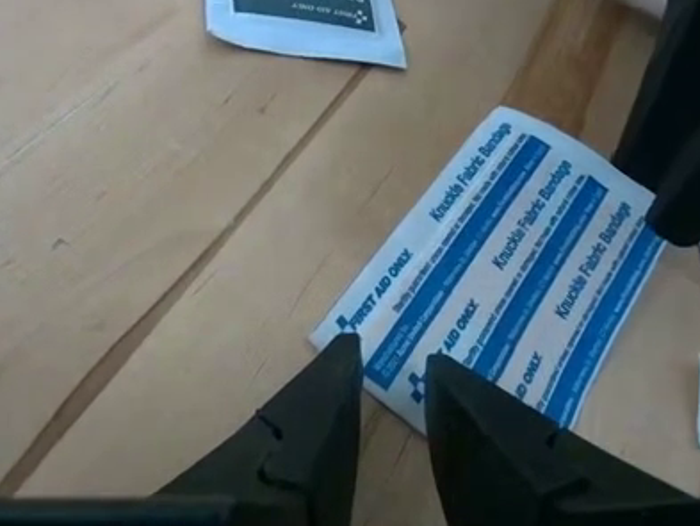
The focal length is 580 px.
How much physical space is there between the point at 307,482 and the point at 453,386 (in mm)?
36

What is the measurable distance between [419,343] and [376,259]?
2.1cm

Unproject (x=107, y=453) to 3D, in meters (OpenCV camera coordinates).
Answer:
(-0.040, 0.032, 0.093)

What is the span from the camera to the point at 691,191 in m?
0.118

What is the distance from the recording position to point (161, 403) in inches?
3.94

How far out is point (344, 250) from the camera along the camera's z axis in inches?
4.90

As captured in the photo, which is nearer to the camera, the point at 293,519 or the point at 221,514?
the point at 221,514

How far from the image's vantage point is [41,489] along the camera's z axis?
8.7cm

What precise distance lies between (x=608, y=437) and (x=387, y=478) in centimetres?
5.0

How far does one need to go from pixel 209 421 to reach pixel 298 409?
0.029 meters

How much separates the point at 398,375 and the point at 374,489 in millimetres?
22

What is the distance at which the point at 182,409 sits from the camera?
0.101 m

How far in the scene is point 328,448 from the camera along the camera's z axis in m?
0.073

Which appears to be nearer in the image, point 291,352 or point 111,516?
point 111,516

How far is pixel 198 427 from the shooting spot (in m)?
0.100

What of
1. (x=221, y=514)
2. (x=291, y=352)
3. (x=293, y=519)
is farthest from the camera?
(x=291, y=352)

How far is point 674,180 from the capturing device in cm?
12.4

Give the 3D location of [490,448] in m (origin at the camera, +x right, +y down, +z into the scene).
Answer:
(0.018, 0.023, 0.072)

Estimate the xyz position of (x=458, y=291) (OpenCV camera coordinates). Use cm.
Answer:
(2.2, 0.6, 12.1)

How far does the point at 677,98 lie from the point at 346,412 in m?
0.103

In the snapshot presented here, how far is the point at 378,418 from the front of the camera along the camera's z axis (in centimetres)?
10.5

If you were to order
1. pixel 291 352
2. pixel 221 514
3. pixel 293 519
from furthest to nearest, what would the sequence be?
pixel 291 352, pixel 293 519, pixel 221 514
